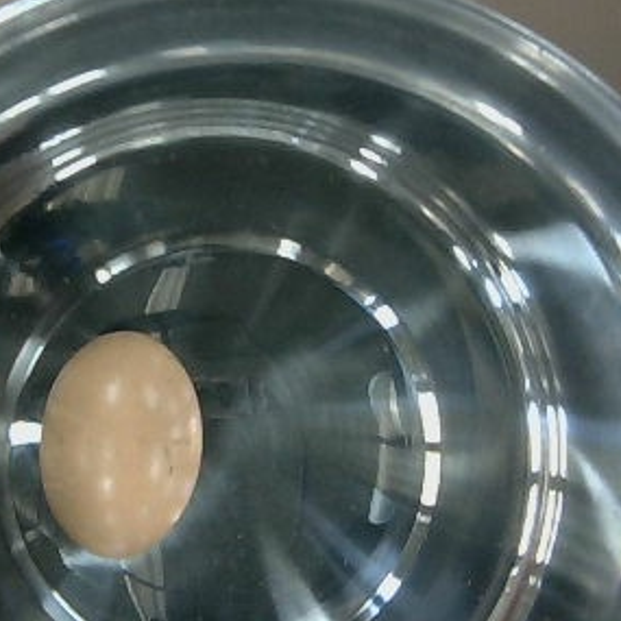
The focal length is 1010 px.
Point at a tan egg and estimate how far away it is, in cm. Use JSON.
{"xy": [120, 425], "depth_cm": 27.9}
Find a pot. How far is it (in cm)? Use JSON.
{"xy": [460, 317], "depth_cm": 29.2}
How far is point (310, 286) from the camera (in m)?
0.30
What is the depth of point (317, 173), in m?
0.28
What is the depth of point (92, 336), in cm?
29.2
